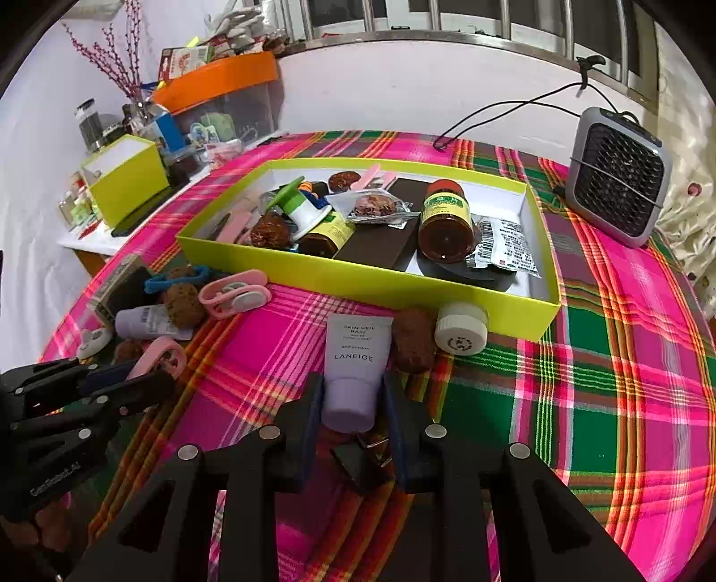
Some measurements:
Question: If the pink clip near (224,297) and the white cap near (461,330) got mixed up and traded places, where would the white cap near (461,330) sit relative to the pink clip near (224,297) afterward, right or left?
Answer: Left.

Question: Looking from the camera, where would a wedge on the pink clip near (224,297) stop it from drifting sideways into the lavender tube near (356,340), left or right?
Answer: Right.

